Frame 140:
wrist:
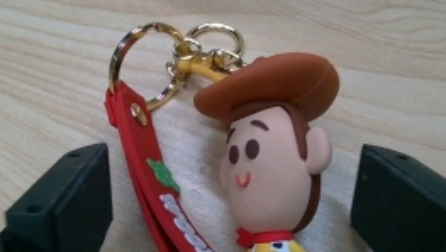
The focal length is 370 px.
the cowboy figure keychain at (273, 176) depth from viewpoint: 9.1 centimetres.
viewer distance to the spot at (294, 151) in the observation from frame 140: 8.9 centimetres.
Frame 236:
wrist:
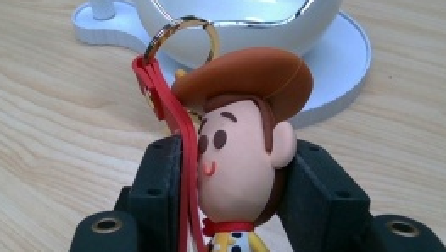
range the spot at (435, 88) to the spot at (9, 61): 33.8 centimetres.
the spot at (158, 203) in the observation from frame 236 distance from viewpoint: 7.2 centimetres.
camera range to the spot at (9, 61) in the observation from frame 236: 31.2 centimetres.
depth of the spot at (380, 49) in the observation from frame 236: 30.7 centimetres.
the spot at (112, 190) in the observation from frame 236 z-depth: 21.5 centimetres.
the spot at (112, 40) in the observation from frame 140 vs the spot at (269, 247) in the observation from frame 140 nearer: The spot at (269, 247) in the observation from frame 140.
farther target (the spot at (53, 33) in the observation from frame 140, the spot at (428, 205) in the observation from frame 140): The spot at (53, 33) in the observation from frame 140.
